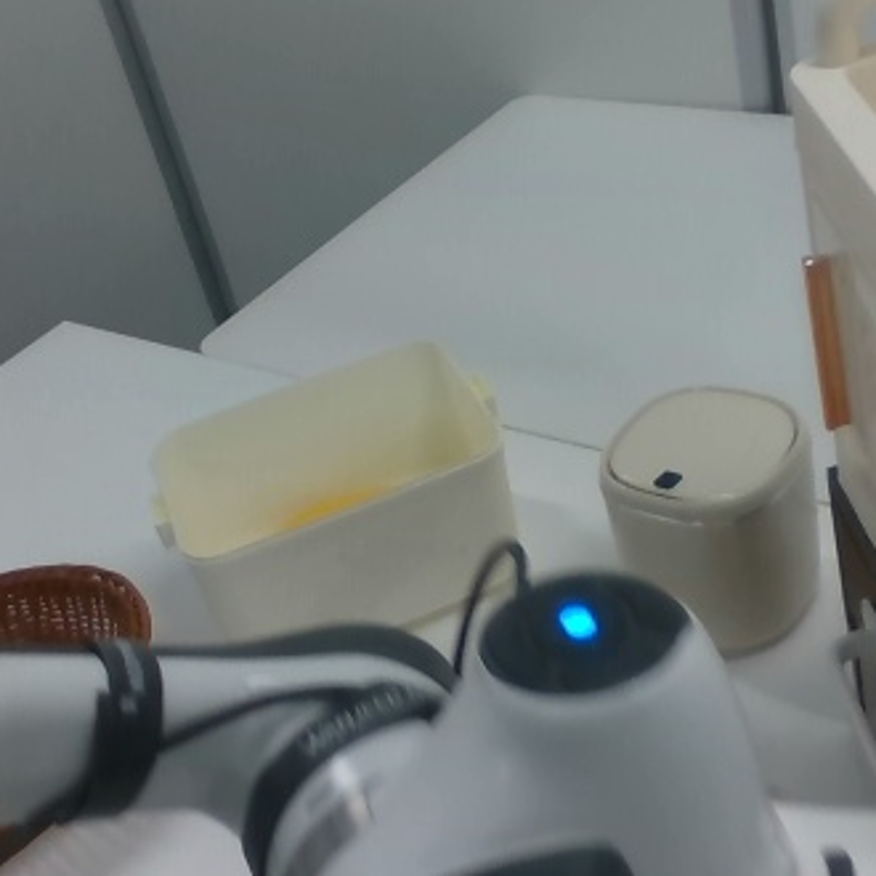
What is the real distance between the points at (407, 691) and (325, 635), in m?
0.046
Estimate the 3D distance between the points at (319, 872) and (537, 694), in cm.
9.7
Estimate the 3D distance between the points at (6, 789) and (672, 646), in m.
0.232
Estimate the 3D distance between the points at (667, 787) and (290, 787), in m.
0.136
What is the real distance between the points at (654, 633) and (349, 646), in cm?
14.2
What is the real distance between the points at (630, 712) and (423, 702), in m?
0.111
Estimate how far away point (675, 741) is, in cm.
51.9
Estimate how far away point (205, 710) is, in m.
0.587
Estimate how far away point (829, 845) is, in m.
0.609
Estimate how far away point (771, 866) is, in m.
0.574
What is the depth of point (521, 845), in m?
0.517
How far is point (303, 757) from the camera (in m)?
0.573
